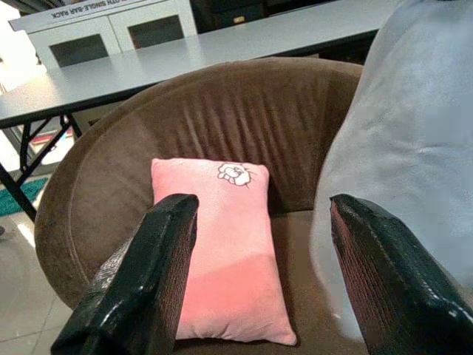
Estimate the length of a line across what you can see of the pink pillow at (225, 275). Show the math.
Actual span ≈ 36.1 cm
Edge pixels: (207, 161), (236, 340)
Span in the image = √((236 − 207)² + (340 − 161)²) = 181 px
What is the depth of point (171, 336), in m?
0.075
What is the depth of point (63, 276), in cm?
55.8
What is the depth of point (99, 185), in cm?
62.0
